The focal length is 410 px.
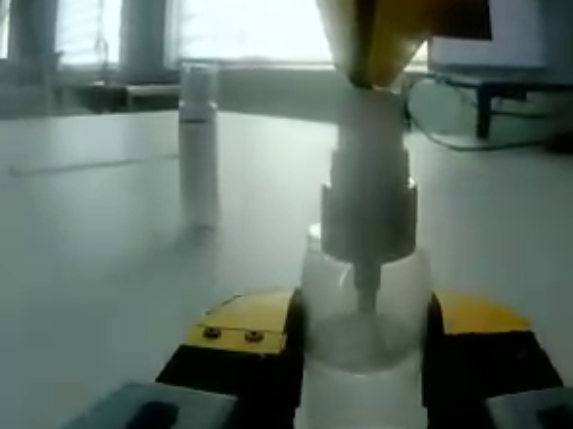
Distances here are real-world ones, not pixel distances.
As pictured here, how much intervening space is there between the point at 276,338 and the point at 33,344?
142 mm

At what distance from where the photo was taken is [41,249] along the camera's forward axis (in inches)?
10.15

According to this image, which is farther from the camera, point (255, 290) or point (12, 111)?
point (12, 111)

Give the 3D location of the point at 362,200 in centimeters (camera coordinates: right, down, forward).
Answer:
(1.6, -0.3, 8.9)

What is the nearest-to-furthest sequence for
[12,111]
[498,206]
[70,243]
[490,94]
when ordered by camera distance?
[70,243], [498,206], [490,94], [12,111]

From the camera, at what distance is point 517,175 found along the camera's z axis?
450 mm

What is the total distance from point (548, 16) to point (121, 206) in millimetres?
1017

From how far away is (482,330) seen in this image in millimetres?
86

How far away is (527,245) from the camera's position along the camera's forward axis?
0.868ft

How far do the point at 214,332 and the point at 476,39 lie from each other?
3.024 ft

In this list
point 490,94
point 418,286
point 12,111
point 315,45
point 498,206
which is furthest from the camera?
point 315,45

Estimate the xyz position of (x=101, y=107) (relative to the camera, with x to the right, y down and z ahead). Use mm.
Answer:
(-978, -500, 1967)

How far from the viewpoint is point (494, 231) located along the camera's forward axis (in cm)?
29.6

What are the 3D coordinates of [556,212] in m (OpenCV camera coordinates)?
(0.240, 0.010, 0.319)

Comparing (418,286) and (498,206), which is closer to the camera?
(418,286)

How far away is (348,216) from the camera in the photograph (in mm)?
90

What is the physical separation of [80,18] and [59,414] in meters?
3.454

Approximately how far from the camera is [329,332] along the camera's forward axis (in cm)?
9.6

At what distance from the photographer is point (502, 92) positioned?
697 mm

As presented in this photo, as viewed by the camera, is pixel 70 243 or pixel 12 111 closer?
pixel 70 243

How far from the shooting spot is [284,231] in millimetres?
318

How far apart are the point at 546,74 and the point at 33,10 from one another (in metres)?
4.660
